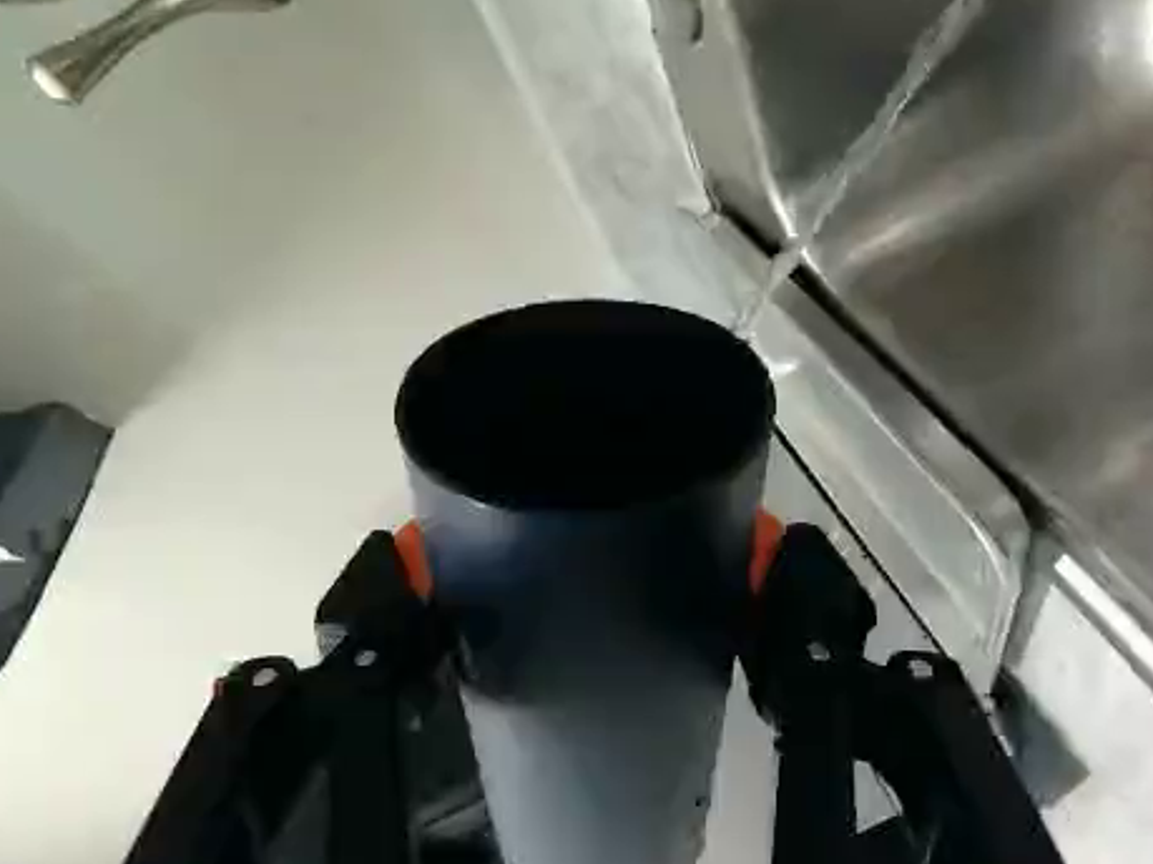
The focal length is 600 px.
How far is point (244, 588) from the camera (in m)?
0.674
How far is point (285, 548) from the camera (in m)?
0.649
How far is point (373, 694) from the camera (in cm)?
11.5
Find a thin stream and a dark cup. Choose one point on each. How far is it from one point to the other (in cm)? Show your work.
Thin stream: pixel (953, 23), depth ≈ 29.7 cm
Dark cup: pixel (584, 438), depth ≈ 17.6 cm
Offset across the image ≈ 27.0 cm
Depth offset = 29.7 − 17.6 = 12.1 cm
Distance = √(offset across the image² + depth offset²) = √(27.0² + 12.1²) = 29.6 cm
